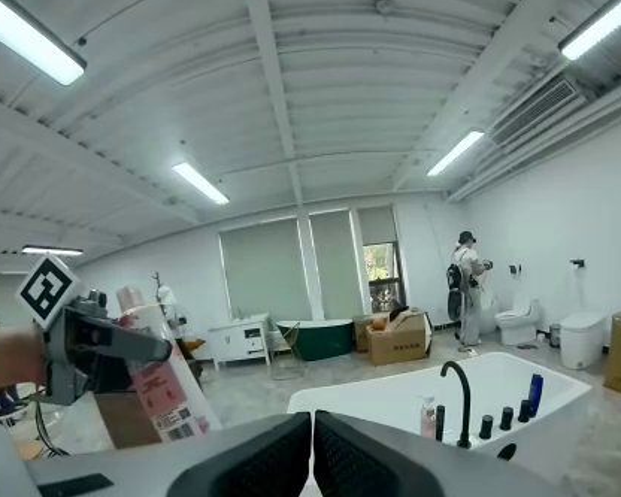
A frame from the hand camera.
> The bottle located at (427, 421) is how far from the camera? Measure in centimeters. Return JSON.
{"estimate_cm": 52.8}
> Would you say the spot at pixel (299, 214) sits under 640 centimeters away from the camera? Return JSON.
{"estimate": true}
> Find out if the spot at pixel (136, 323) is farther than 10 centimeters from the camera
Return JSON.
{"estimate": true}
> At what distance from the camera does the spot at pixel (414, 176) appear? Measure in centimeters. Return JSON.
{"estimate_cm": 406.5}
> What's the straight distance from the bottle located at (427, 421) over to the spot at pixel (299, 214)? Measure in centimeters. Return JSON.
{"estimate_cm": 411.3}
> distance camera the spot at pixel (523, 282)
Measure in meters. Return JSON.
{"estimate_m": 2.833}
